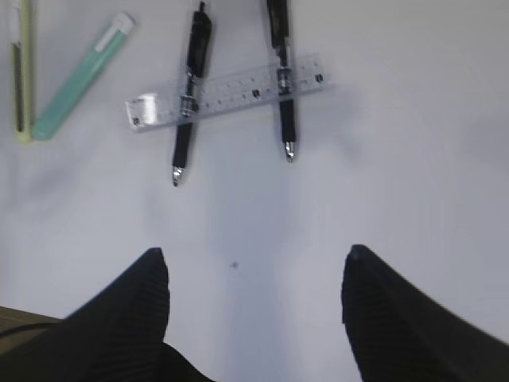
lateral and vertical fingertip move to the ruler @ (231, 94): 0.013 m to the left, 0.005 m up
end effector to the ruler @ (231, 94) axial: 0.208 m
